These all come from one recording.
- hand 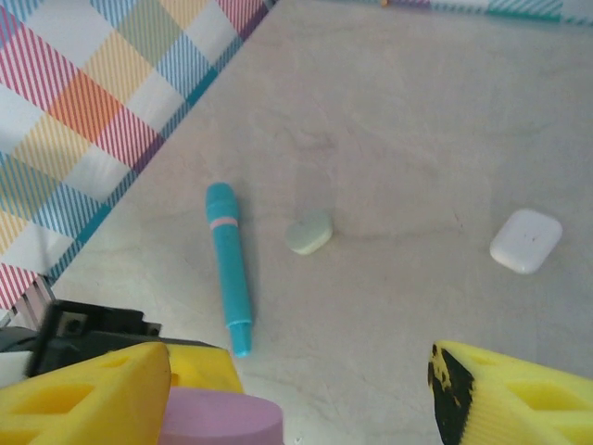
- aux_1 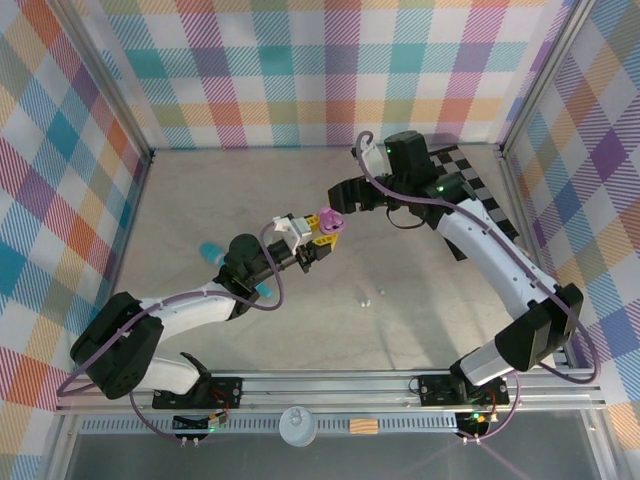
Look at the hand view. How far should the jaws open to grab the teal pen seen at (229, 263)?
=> 3.3 centimetres
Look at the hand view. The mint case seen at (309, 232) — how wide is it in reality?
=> 4.0 centimetres
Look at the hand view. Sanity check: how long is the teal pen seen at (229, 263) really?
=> 23.4 centimetres
